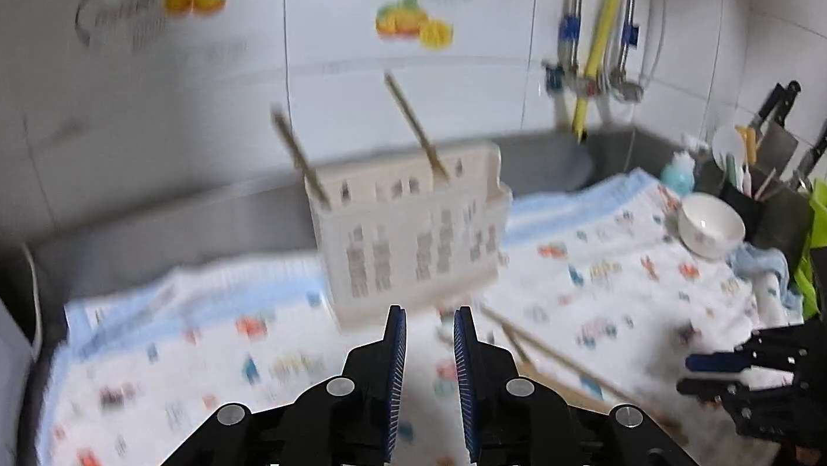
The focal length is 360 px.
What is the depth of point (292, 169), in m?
0.386
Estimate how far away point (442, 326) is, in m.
0.350
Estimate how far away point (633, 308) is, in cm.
36.9
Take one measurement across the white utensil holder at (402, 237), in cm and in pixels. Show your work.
Actual size ≈ 15.3 cm
Opposite edges: (401, 153), (431, 303)
Size in pixels = √((431 − 401)² + (303 − 153)²) = 153 px
